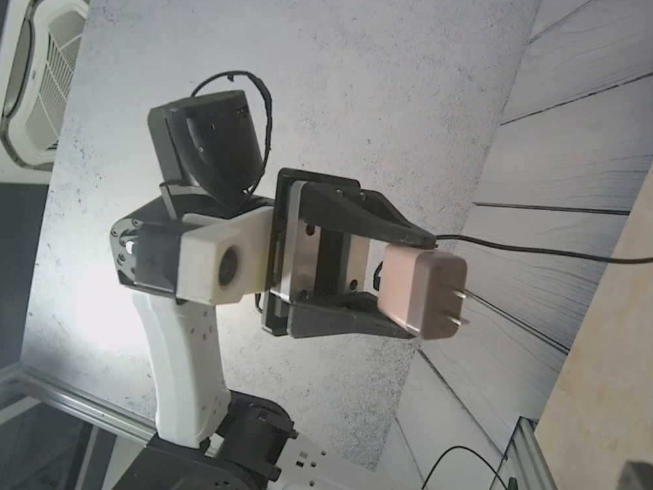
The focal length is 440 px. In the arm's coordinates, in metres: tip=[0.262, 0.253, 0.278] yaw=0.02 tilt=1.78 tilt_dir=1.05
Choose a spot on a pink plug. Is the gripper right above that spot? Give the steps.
Pink plug: pixel (421, 294)
Where the gripper would land: right of the picture
Gap right in the picture ≈ 0.038 m (measured parallel to the ground, though from here the point appears left of the landing spot)
Gap up in the picture ≈ 0.109 m
Picture right, in the arm's axes = (cos(yaw), sin(yaw)) = (cos(0.02), sin(0.02)) = (1.000, 0.020)
Picture up, in the arm's axes = (-sin(yaw), cos(yaw)) = (-0.020, 1.000)
Move = gap right · picture right + gap up · picture up = 0.038 · (1.000, 0.020) + 0.109 · (-0.020, 1.000) = (0.036, 0.110) m
New position = tip + move = (0.262, 0.253) + (0.036, 0.110) = (0.298, 0.363) m
Length of the move = √(0.036² + 0.110²) = 0.116 m
Lined up (within 0.02 m)? 0.116 ≥ 0.02, so no
